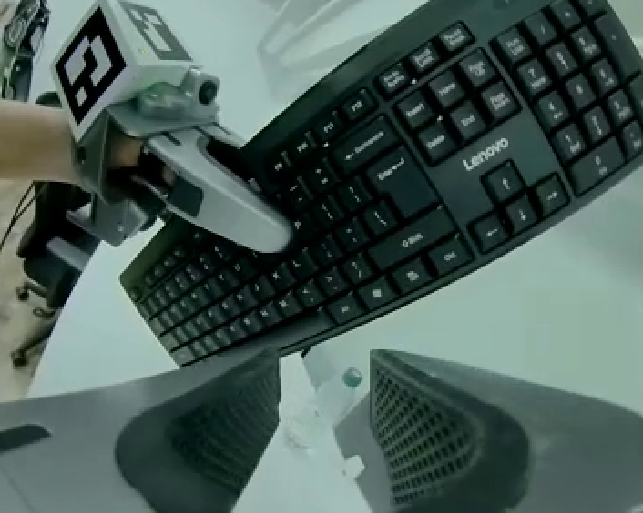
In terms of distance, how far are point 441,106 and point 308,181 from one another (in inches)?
3.35

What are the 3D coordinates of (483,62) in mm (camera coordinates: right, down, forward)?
(84, -95, 106)

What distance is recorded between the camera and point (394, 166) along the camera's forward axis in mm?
139

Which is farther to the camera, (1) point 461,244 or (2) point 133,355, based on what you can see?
(2) point 133,355

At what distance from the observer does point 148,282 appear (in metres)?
0.231

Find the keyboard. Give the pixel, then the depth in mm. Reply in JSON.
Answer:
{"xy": [436, 155], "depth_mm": 131}

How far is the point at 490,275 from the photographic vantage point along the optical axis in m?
0.684

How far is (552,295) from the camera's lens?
544 mm

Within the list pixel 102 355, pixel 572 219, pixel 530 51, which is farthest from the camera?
pixel 572 219

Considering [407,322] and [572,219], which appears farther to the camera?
[407,322]

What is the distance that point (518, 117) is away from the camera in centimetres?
11.0

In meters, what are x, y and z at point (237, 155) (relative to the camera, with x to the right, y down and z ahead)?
(-0.056, -0.066, 0.169)

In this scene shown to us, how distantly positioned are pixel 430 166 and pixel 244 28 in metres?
2.592

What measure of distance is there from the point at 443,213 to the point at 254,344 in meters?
0.168

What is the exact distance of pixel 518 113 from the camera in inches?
4.31

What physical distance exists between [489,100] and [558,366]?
0.655 metres

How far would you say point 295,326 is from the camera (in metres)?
0.197

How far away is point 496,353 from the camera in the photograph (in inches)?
23.88
